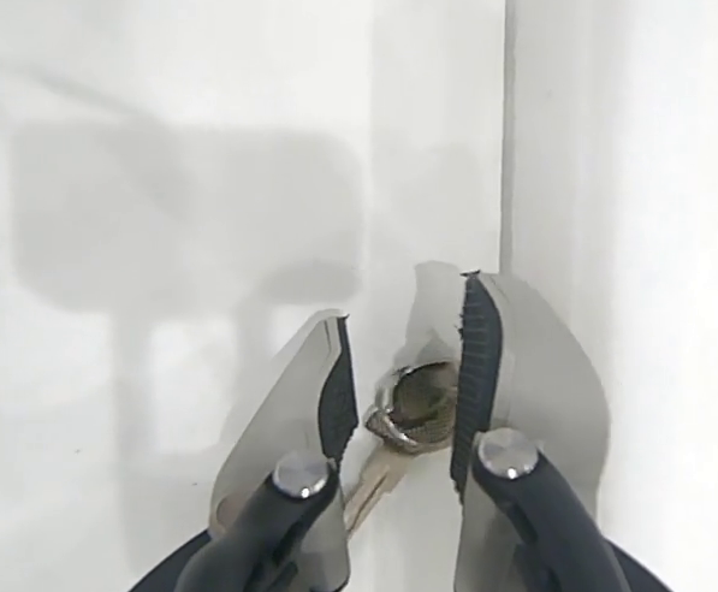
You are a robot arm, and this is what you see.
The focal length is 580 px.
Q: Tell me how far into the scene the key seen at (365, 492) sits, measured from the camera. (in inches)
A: approx. 5.5 in
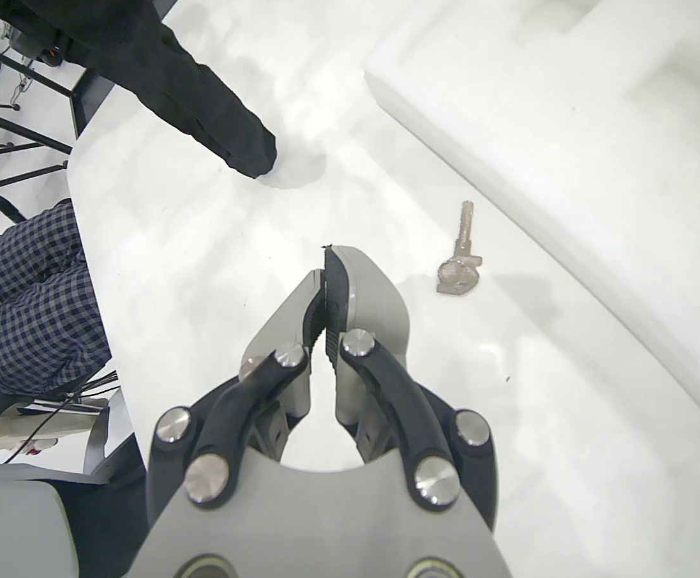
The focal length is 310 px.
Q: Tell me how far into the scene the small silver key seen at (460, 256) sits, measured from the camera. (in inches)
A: approx. 8.1 in
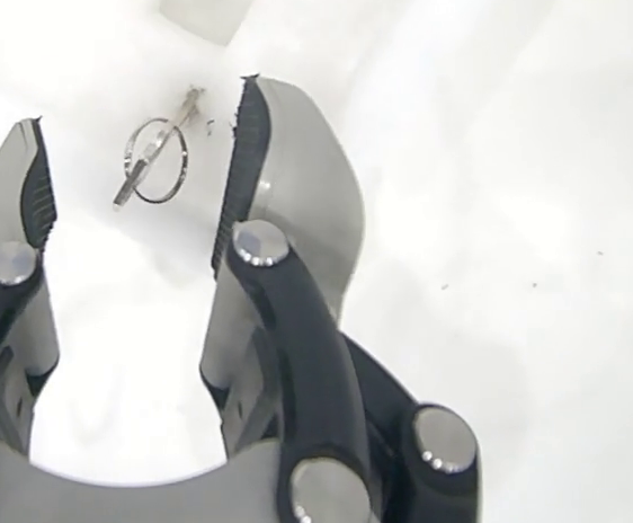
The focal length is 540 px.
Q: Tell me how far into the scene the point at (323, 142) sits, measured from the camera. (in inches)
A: approx. 4.2 in
